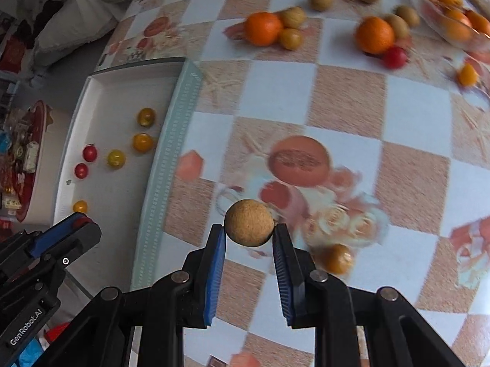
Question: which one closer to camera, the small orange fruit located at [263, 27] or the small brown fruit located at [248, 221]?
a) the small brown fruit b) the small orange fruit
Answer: a

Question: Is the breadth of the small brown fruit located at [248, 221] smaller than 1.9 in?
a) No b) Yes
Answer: b

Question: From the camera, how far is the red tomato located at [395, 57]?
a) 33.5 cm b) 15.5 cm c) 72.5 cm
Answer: b

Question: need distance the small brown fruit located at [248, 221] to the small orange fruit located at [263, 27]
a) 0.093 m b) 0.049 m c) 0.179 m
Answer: c

